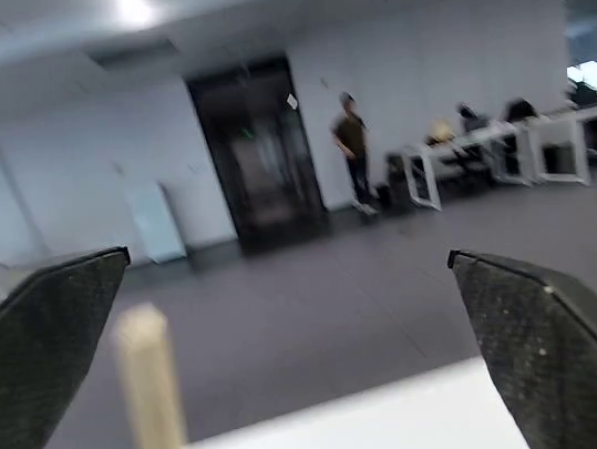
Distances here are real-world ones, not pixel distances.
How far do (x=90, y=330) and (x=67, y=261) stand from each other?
0.061 feet

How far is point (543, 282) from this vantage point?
6.6cm

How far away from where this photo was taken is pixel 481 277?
0.084 meters

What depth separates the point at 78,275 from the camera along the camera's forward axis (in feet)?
0.248

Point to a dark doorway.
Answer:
(260, 156)

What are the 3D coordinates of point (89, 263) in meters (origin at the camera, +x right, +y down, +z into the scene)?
(-0.051, 0.009, 0.080)

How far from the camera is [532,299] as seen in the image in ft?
0.218

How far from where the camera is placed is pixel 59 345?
68mm

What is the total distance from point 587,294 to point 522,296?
0.035 ft

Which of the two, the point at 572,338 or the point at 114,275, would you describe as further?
the point at 114,275

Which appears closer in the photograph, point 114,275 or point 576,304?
point 576,304

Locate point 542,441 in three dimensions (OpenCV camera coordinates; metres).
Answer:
(0.046, 0.041, 0.063)

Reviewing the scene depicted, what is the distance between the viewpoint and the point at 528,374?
0.067m

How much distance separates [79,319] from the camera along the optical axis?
0.075 meters

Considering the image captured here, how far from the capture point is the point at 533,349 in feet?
0.216

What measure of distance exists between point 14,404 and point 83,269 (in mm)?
30

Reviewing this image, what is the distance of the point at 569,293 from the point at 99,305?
102 millimetres

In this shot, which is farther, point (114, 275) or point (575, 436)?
point (114, 275)
